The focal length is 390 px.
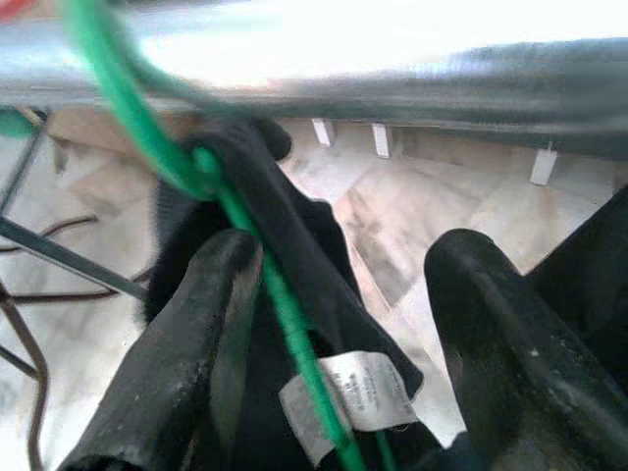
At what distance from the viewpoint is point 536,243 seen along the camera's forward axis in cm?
82.5

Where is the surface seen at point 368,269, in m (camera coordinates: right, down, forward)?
(0.122, 0.076, 0.878)

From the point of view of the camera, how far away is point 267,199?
10.7 centimetres

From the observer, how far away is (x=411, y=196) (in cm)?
95.1

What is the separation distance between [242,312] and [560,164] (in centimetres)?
102.1

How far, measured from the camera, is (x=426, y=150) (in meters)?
1.014

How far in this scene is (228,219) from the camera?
0.102m

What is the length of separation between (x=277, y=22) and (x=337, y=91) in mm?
17

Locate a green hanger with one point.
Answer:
(147, 127)

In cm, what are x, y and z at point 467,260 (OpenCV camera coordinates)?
(3.2, 0.5, 8.3)

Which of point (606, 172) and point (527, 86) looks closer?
point (527, 86)

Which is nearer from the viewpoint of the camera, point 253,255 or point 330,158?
point 253,255

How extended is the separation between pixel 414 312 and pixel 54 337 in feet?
2.936

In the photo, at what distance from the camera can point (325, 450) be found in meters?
0.100

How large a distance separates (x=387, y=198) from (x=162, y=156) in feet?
2.991

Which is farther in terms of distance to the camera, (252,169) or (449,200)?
(449,200)

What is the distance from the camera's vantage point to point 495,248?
86 mm

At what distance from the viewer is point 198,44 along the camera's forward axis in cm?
8.0
